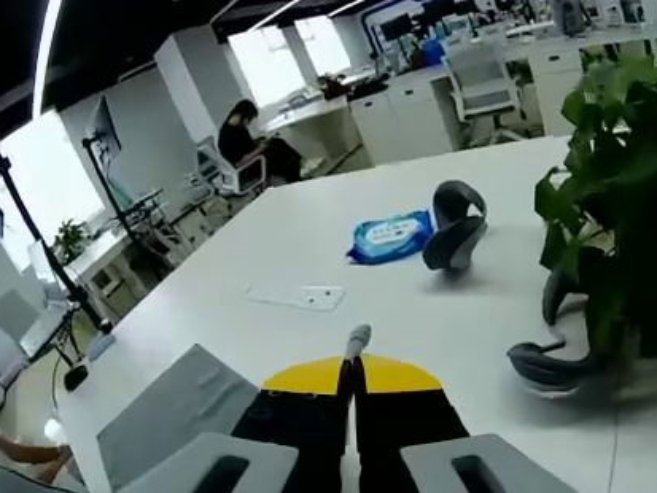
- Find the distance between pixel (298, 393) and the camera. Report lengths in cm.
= 8.8
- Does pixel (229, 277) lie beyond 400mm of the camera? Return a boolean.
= True
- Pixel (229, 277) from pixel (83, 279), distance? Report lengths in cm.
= 176.0
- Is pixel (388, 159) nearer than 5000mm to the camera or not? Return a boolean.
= True
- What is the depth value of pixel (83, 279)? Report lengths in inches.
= 74.1
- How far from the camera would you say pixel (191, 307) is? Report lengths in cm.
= 81.9
